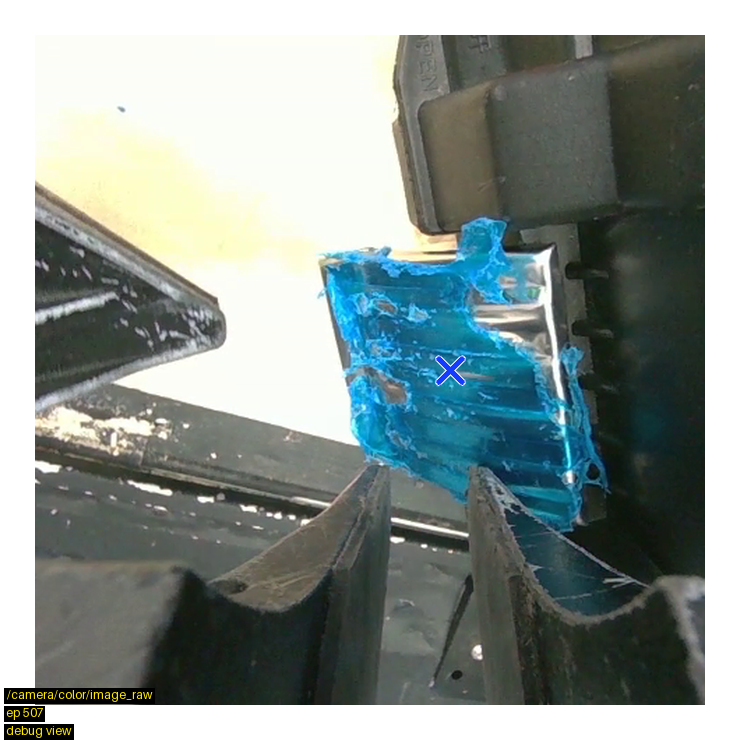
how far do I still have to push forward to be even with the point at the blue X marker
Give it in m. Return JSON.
{"answer_m": 0.019}

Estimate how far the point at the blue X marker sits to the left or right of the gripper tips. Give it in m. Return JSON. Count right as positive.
{"right_m": 0.005}

